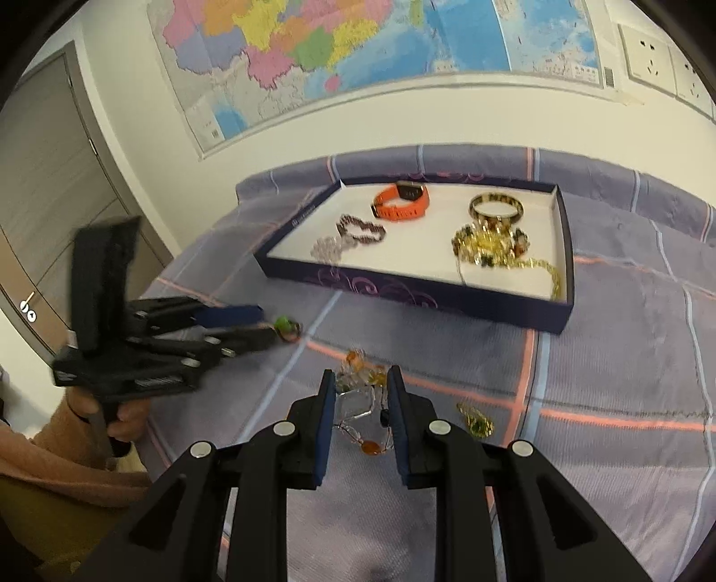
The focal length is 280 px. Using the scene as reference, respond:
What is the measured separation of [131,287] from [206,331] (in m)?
1.274

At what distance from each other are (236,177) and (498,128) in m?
0.628

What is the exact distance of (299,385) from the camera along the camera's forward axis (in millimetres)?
189

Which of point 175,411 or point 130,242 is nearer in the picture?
point 130,242

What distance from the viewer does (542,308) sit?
0.143 meters

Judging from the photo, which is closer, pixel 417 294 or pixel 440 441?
pixel 440 441

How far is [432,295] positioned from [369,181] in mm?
236

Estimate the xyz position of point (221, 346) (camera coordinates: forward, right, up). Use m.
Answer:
(0.163, -0.090, -0.024)

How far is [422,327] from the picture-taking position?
0.193 meters

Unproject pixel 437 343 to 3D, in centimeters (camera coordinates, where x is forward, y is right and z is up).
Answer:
(18.0, 5.3, -2.3)

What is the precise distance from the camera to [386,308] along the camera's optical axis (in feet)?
0.703

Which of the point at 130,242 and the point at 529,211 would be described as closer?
the point at 130,242

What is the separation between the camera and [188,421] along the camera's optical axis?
0.191m

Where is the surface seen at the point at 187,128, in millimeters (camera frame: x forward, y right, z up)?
(544, -493, 519)

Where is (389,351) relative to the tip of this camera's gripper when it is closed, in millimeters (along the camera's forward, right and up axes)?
(58, 20, 8)

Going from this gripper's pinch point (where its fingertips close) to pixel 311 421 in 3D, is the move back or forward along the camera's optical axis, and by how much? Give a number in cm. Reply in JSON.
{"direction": "back", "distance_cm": 4.9}

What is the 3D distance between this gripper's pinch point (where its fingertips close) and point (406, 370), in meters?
0.053

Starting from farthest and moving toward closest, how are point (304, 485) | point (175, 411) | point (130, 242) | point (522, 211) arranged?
point (522, 211) > point (175, 411) > point (130, 242) > point (304, 485)

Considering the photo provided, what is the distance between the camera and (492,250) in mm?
212

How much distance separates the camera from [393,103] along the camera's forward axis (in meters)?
0.329

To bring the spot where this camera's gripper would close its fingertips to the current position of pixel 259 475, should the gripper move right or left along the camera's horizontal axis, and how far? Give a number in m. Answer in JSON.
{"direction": "left", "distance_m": 0.025}

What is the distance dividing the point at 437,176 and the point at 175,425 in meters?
0.387

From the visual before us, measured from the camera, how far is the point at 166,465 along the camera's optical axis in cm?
16.3

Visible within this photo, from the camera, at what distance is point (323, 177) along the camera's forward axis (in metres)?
0.466

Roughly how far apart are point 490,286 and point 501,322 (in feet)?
0.119

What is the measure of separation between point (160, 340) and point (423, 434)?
0.539 ft

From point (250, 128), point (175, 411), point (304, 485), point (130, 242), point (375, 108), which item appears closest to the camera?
point (304, 485)
